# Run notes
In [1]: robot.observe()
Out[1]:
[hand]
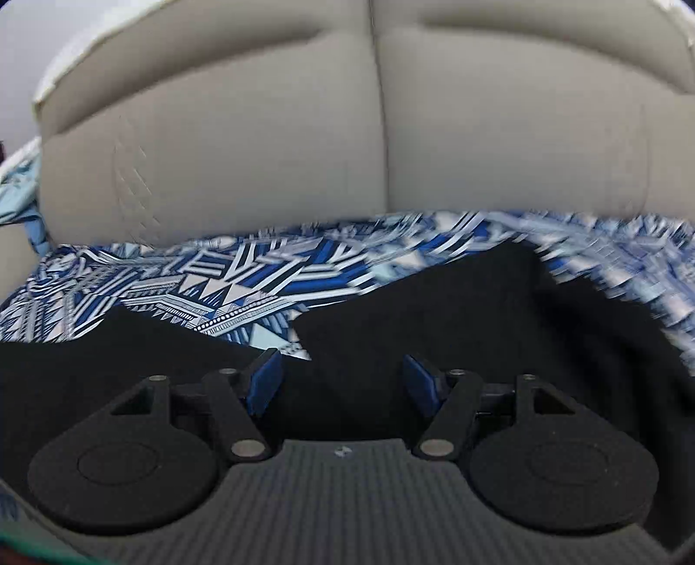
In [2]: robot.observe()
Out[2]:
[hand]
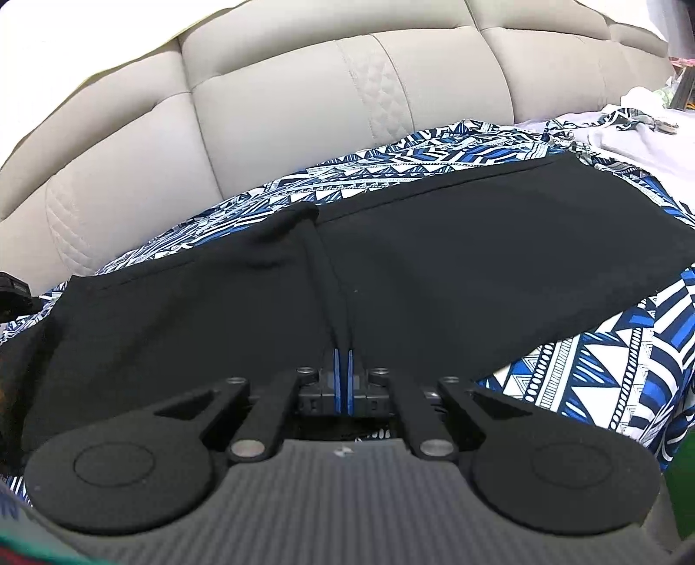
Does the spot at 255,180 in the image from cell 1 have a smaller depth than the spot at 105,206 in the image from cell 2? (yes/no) Yes
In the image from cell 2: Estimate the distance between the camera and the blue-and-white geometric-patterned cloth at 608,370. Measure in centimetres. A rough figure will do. 12 cm
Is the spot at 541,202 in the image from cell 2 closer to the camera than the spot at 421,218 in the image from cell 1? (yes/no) Yes
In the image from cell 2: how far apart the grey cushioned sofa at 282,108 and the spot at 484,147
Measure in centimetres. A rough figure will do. 34 cm
